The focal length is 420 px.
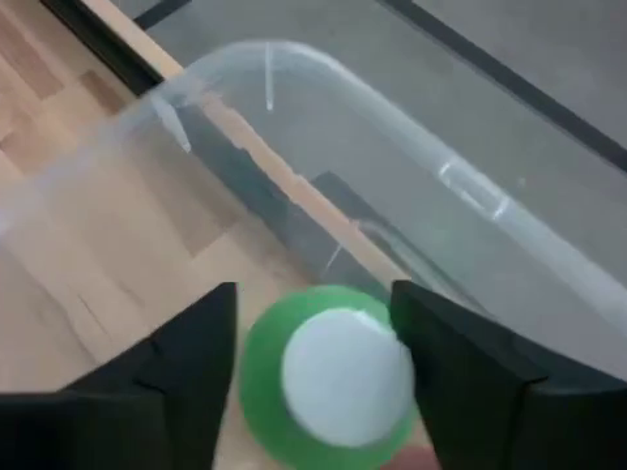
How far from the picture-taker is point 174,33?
1.392 meters

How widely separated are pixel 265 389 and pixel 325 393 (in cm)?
2.5

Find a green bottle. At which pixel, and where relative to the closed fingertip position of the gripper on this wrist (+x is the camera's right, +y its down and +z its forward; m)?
(324, 366), offset (0.000, 0.008, -0.023)

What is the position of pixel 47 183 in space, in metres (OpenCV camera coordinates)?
(-0.180, -0.035, 0.274)

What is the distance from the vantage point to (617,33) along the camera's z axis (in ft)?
5.077

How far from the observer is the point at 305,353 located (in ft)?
0.284

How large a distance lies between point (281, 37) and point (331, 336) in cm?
151.9

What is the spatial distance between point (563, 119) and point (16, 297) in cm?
155.8

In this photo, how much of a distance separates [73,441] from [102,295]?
0.789 feet

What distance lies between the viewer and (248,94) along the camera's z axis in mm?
137

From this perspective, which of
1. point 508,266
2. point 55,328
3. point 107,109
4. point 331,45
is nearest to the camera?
point 55,328

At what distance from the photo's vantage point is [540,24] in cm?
154.3

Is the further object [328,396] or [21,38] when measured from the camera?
[21,38]

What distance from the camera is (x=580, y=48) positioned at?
151.4 cm

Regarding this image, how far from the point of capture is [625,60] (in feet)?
4.945

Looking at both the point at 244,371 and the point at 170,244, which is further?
the point at 170,244

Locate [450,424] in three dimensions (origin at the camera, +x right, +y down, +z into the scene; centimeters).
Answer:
(2.7, 3.7, 8.6)

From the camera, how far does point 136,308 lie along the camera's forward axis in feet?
0.816
